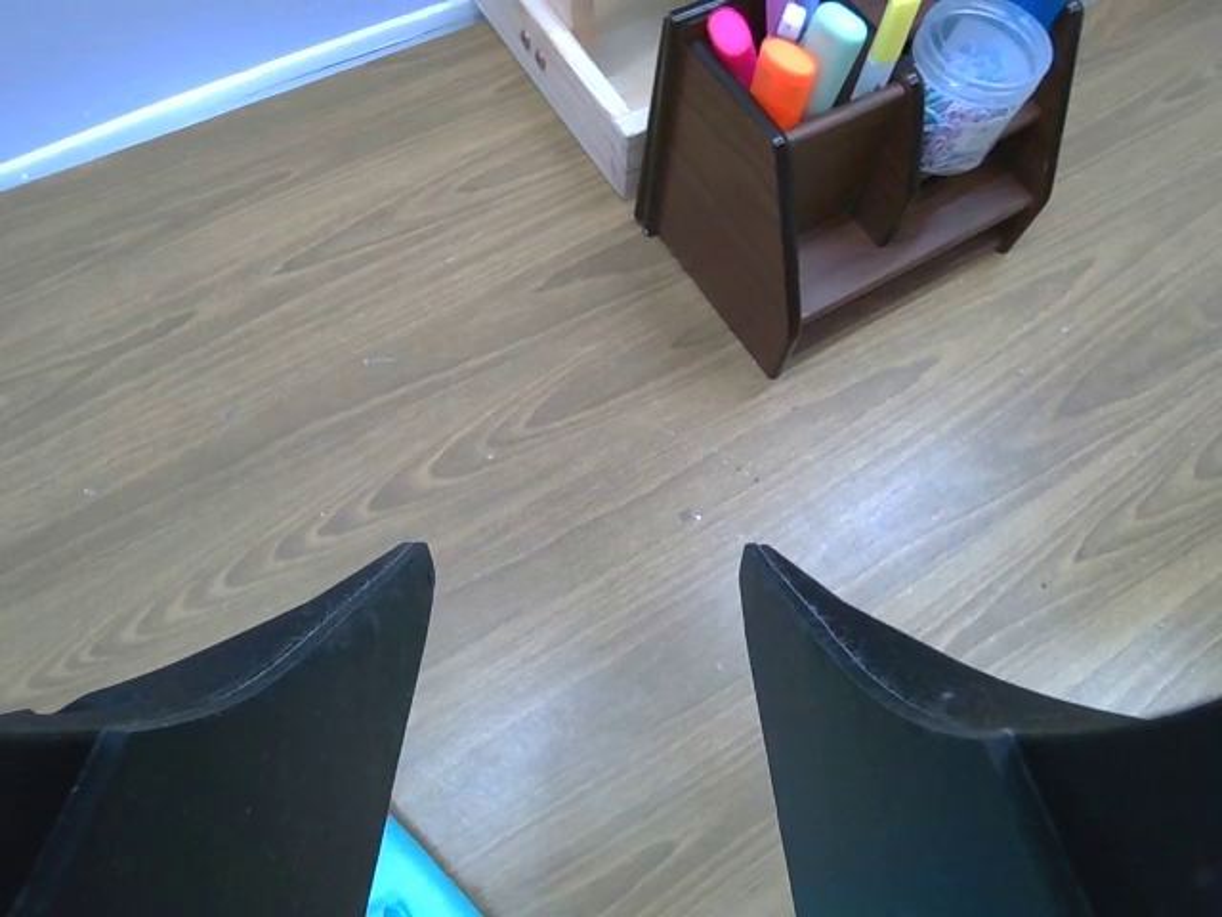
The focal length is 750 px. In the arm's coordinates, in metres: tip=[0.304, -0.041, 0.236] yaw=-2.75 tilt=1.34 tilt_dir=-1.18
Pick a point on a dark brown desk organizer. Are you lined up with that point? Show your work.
Dark brown desk organizer: pixel (787, 224)
Going straight down, the gripper lands at: (601, 722)
Offset right in the picture ~ 0.085 m
Offset up in the picture ~ 0.202 m
Picture right, in the arm's axes = (cos(yaw), sin(yaw)) = (cos(-2.75), sin(-2.75)) = (-0.924, -0.382)
Picture up, in the arm's axes = (-sin(yaw), cos(yaw)) = (0.382, -0.924)
Move = offset right * picture right + offset up * picture up = 0.085 * (-0.924, -0.382) + 0.202 * (0.382, -0.924) = (-0.001, -0.219) m
Target = tip + move = (0.304, -0.041) + (-0.001, -0.219) = (0.303, -0.260) m
Length of the move = sqrt((-0.001)**2 + (-0.219)**2) = 0.219 m
Lined up (within 0.02 m)? 0.219 >= 0.02, so no
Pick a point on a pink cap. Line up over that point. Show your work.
Pink cap: pixel (732, 39)
Going straight down, the gripper lands at: (601, 722)
Offset right in the picture ~ 0.056 m
Offset up in the picture ~ 0.261 m
Picture right, in the arm's axes = (cos(yaw), sin(yaw)) = (cos(-2.75), sin(-2.75)) = (-0.924, -0.382)
Picture up, in the arm's axes = (-sin(yaw), cos(yaw)) = (0.382, -0.924)
Move = offset right * picture right + offset up * picture up = 0.056 * (-0.924, -0.382) + 0.261 * (0.382, -0.924) = (0.048, -0.263) m
Target = tip + move = (0.304, -0.041) + (0.048, -0.263) = (0.352, -0.304) m
Length of the move = sqrt(0.048**2 + (-0.263)**2) = 0.267 m
Already lined up (within 0.02 m)? 0.267 >= 0.02, so no
